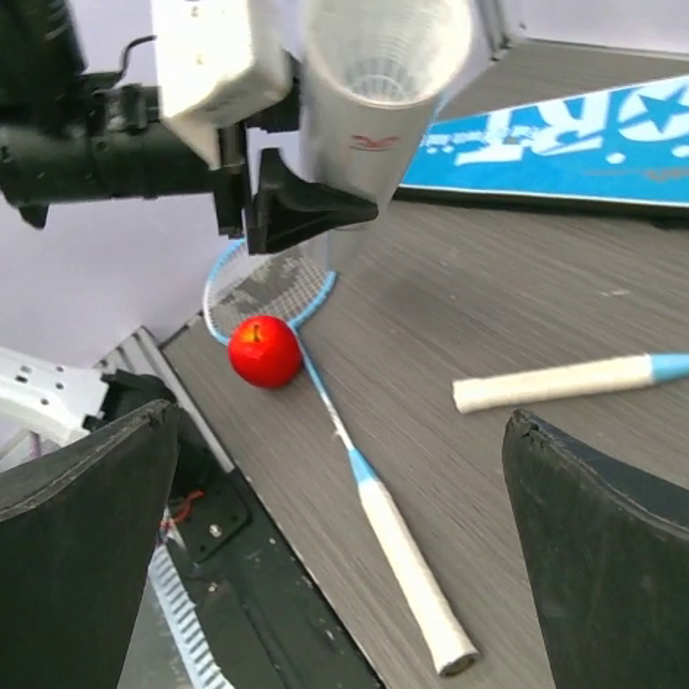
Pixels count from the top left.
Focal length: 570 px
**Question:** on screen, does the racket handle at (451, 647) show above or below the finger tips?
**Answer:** Below.

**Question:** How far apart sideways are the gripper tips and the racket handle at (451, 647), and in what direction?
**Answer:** Right by 7.3 centimetres.

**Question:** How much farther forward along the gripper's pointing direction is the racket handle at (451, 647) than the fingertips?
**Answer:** About 1.1 centimetres.

